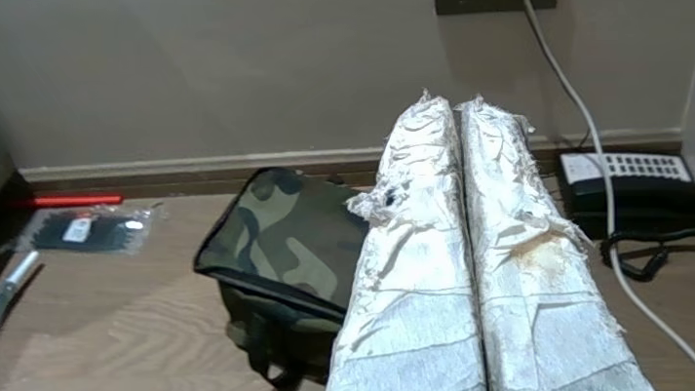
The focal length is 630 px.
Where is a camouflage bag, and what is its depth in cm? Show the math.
Location: (280, 251)
Edges: (248, 355), (303, 176)
Size in pixels = sqrt((303 - 248)**2 + (355 - 176)**2) = 187 px
Physical size ~ 25.0 cm
Depth = focal length * physical size / size in pixels = 630 * 25.0 / 187 = 84.2 cm
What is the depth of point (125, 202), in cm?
112.9
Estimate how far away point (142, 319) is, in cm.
93.3
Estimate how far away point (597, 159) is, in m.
1.03
